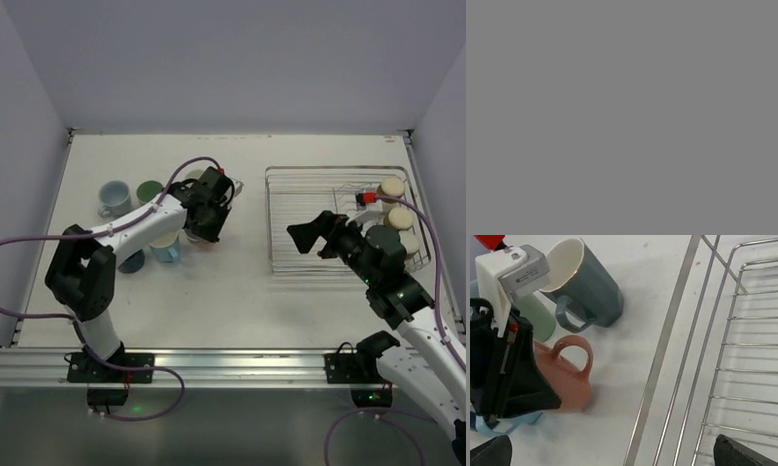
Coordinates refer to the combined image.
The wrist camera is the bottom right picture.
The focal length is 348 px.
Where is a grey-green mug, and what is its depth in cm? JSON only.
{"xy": [584, 282], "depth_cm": 42.3}
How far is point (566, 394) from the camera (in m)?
0.403
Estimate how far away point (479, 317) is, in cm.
29.4
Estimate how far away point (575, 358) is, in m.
0.520
